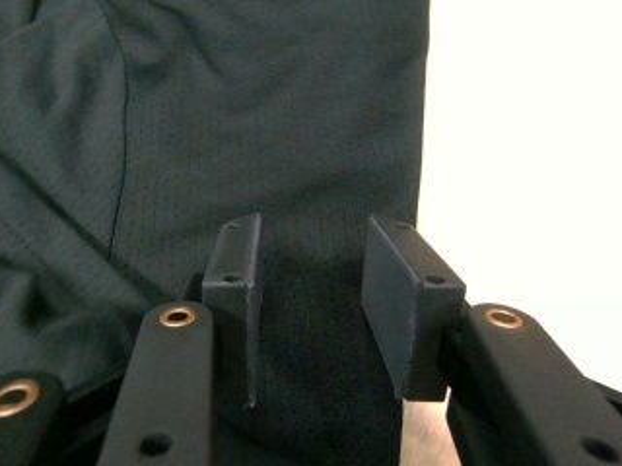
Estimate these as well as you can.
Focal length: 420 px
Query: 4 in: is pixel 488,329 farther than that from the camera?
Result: No
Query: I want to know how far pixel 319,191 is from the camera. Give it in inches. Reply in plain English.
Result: Pixel 319,191 is at a depth of 6.4 in.
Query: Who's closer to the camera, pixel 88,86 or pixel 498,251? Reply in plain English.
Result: Between pixel 88,86 and pixel 498,251, the one closer to the camera is pixel 498,251.
